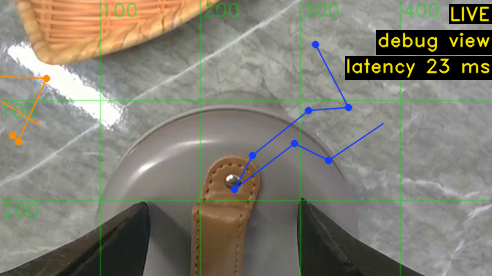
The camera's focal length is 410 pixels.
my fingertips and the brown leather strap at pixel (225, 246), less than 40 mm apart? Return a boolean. True
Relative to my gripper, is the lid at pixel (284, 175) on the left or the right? right
